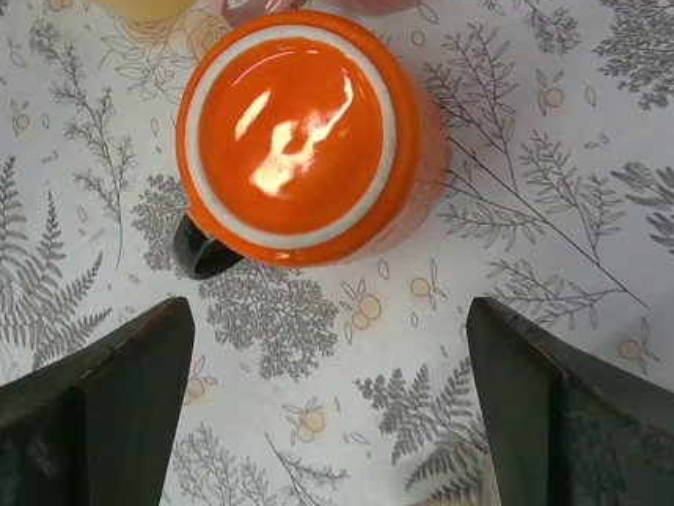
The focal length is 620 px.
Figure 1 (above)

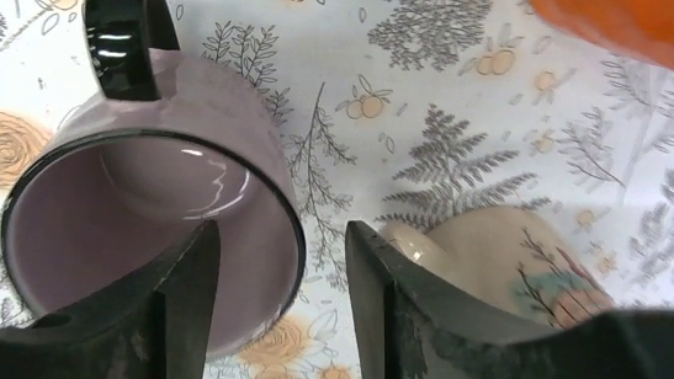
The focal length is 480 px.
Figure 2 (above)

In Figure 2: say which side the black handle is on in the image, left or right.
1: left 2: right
1: left
